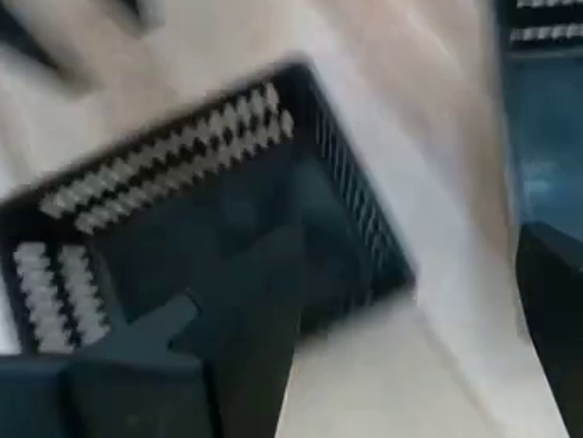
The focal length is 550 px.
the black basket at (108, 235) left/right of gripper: left
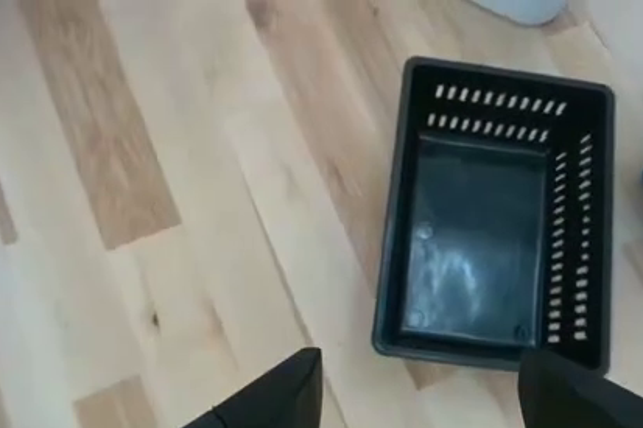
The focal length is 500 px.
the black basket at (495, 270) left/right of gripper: right
